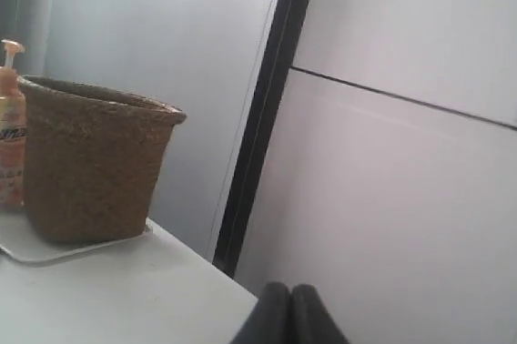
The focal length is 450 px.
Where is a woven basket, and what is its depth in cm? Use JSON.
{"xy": [91, 164], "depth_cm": 64.4}
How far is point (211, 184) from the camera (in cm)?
112.4
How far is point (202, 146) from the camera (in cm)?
113.2
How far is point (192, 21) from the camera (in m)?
1.126
